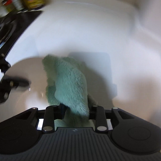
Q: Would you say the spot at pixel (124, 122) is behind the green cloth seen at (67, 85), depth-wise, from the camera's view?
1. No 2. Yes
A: 1
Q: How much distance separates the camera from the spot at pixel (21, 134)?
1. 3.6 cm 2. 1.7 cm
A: 1
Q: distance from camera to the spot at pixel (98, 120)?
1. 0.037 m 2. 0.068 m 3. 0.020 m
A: 2
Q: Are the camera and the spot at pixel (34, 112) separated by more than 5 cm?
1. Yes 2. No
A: 1
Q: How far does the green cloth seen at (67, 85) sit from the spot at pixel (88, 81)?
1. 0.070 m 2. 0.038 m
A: 1
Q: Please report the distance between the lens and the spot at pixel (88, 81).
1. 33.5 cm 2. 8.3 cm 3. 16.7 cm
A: 3
